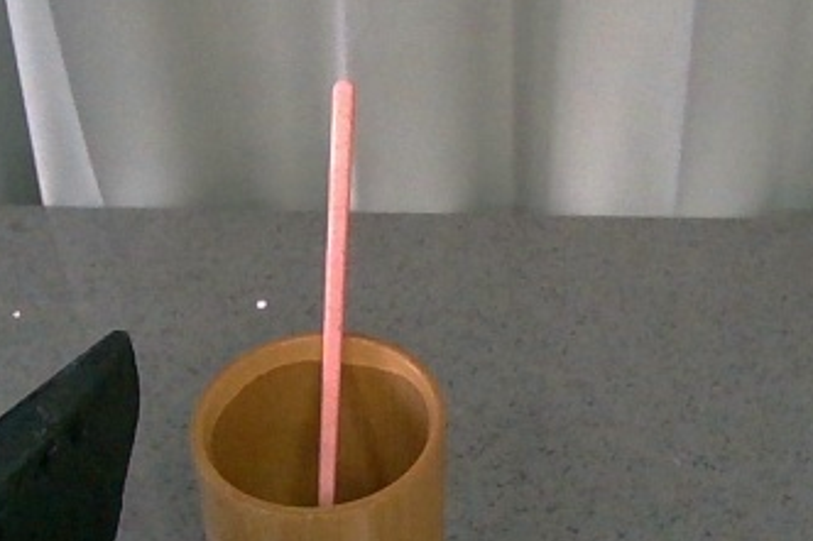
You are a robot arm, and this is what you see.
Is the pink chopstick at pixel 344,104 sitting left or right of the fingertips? left
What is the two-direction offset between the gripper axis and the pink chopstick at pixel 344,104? left: 1.6 inches and down: 3.5 inches
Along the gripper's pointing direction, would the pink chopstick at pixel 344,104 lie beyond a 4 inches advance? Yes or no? yes
